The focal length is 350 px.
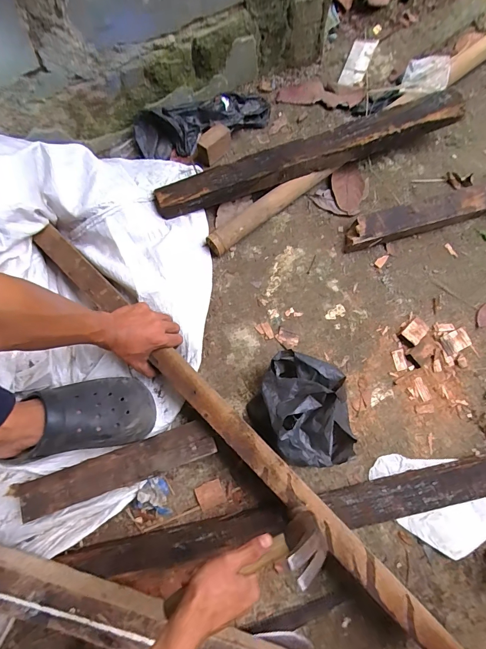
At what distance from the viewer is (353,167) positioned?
0.80 meters

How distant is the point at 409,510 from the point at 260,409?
29.9 cm

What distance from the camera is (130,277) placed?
62.8cm

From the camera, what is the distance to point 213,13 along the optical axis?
0.71 metres

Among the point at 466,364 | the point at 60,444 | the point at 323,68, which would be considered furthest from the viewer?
the point at 323,68

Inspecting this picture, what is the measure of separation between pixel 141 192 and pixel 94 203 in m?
0.10

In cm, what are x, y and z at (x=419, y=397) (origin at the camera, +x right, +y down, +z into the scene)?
(34.1, 14.2, 67.3)

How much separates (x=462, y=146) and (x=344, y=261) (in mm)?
432

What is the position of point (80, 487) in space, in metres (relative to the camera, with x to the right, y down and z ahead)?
(-0.260, 0.262, 0.557)

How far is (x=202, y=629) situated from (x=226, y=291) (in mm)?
524

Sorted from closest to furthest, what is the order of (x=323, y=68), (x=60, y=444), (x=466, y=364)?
(x=60, y=444), (x=466, y=364), (x=323, y=68)

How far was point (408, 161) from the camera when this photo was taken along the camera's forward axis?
82.0 centimetres

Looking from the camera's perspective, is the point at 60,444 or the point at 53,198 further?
the point at 53,198

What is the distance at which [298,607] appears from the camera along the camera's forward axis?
0.58 meters

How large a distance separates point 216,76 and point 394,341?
0.71m

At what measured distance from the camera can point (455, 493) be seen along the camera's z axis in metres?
0.59

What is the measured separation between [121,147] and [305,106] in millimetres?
449

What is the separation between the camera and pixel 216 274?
725mm

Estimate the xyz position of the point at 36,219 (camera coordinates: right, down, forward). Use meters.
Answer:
(-0.362, -0.184, 0.610)

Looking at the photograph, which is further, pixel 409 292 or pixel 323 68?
pixel 323 68

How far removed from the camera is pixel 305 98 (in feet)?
2.75

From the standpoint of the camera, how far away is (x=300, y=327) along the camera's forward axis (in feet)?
2.31

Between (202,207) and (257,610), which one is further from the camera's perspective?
(202,207)
